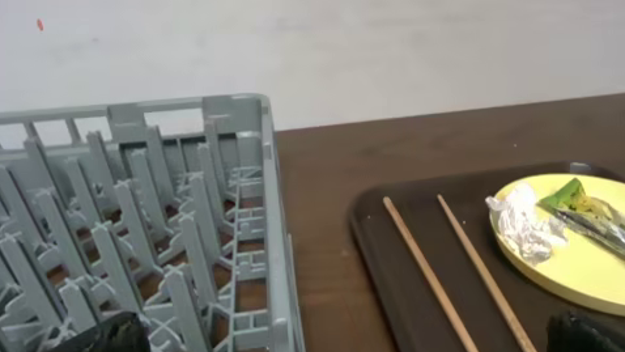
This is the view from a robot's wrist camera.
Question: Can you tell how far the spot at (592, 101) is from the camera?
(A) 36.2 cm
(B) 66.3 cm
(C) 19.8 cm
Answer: (B) 66.3 cm

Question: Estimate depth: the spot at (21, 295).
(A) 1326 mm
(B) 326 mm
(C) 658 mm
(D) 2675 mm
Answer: (B) 326 mm

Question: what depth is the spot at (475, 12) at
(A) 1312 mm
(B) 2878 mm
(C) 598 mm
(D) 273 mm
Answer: (C) 598 mm

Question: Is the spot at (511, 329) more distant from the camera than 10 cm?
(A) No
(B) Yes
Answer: (B) Yes

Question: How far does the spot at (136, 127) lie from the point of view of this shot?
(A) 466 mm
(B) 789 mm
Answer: (A) 466 mm

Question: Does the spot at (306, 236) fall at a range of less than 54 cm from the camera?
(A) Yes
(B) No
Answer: (A) Yes

